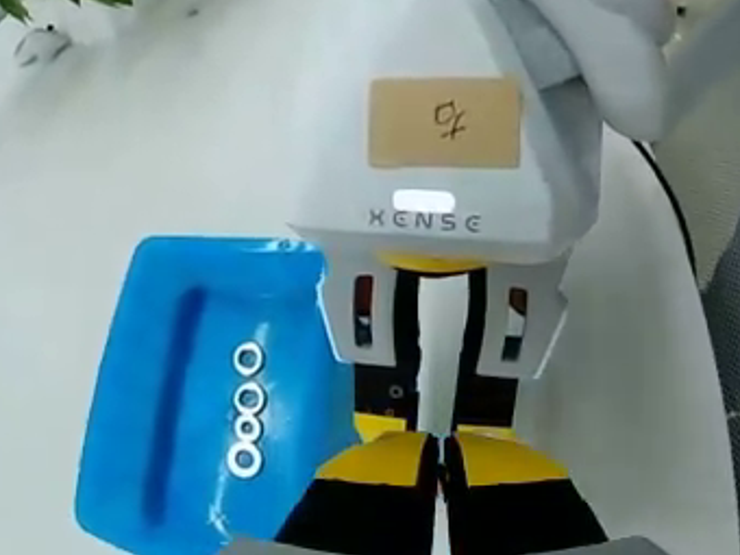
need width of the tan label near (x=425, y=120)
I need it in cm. 1.5 centimetres.
